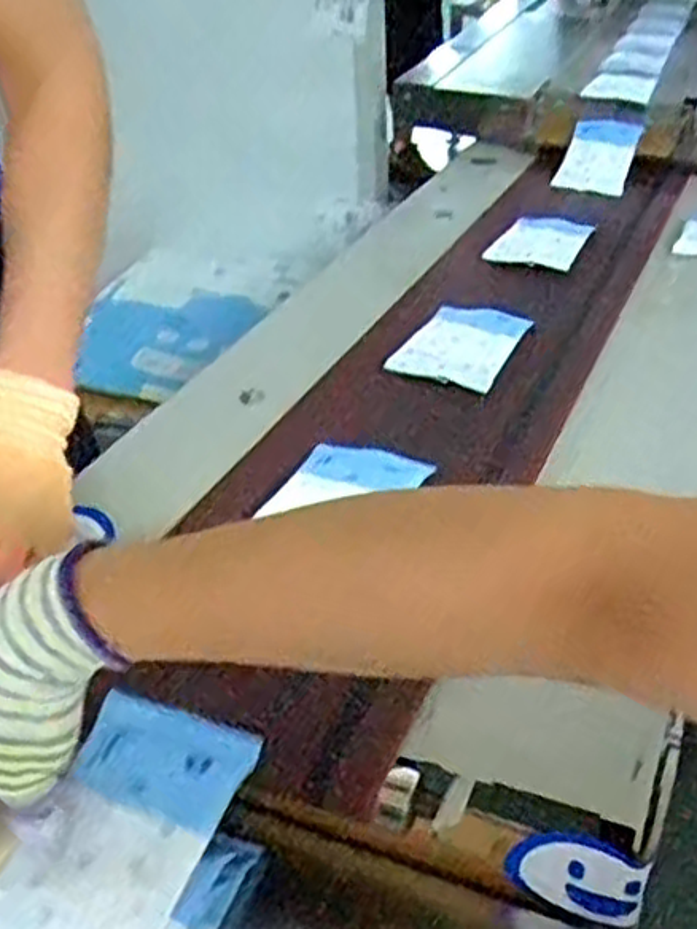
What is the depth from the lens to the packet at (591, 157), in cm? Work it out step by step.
Opposite edges: (610, 119), (585, 192)
True size parallel to the image plane ≈ 9.5 cm
Apparent size = √((610 − 585)² + (192 − 119)²) = 77 px
Focal length ≈ 960 px
Depth = focal length × true size ÷ apparent size = 960 × 9.5 ÷ 77 = 118.4 cm
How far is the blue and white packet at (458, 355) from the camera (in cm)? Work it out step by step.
Opposite edges: (383, 368), (532, 321)
True size parallel to the image plane ≈ 13.0 cm
Apparent size = √((532 − 383)² + (368 − 321)²) = 156 px
Depth = focal length × true size ÷ apparent size = 960 × 13.0 ÷ 156 = 80.0 cm
